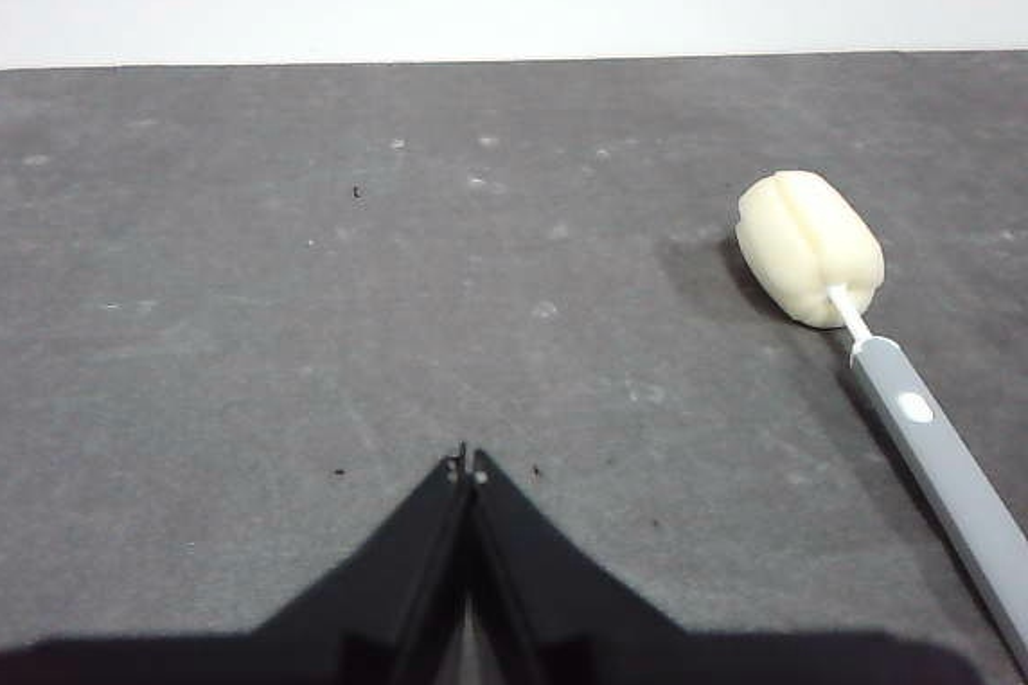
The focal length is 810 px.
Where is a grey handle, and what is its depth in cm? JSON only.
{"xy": [989, 543], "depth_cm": 25.5}
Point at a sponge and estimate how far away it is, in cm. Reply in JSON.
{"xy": [806, 243], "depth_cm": 36.5}
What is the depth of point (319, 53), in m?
0.71
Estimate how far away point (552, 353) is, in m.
0.36
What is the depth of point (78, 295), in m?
0.39
